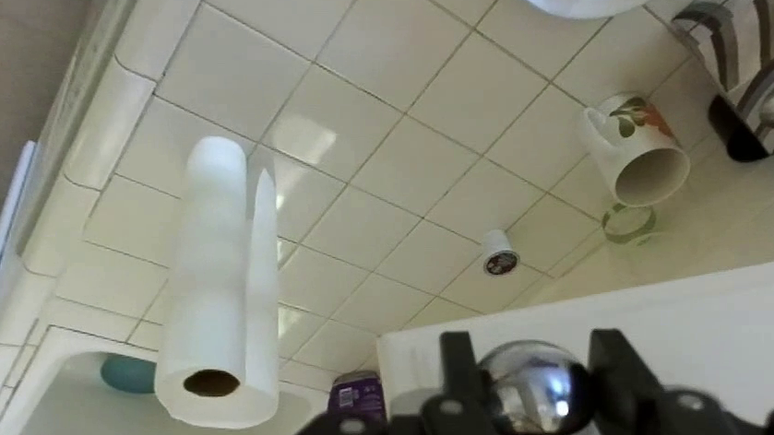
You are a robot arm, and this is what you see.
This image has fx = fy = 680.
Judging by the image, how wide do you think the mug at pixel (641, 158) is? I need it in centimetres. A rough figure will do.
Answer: 8
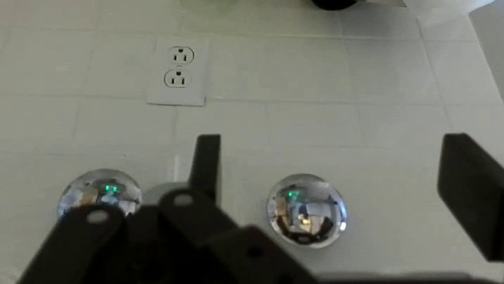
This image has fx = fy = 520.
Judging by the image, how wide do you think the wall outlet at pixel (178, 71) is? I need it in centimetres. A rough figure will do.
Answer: 7
